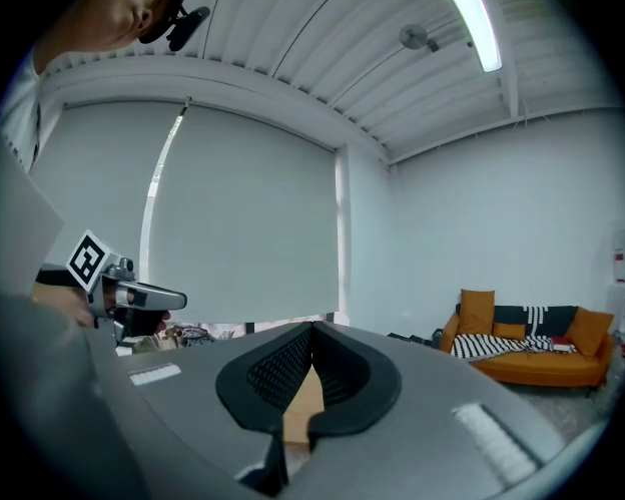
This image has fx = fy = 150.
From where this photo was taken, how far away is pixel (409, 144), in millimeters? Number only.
1762
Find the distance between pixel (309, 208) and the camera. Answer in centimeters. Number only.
150.1
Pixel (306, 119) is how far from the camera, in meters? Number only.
1.334
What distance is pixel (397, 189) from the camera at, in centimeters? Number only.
208.2
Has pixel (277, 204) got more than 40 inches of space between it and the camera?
yes
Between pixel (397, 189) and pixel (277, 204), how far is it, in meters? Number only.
1.874
